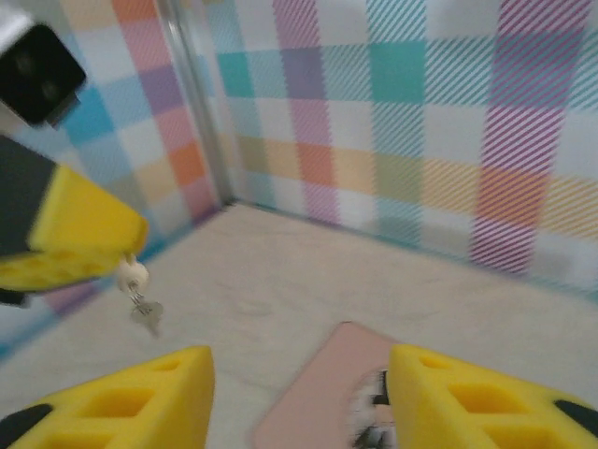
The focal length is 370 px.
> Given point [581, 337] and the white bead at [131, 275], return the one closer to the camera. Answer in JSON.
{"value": "white bead at [131, 275]"}
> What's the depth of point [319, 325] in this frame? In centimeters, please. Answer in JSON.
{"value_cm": 55.2}
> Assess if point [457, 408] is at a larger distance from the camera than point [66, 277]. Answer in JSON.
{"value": false}
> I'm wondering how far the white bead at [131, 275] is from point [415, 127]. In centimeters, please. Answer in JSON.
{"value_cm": 52.3}
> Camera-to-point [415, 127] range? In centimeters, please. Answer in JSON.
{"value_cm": 57.3}
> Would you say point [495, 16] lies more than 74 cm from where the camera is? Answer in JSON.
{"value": false}
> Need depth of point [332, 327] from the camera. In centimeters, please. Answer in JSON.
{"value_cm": 54.2}
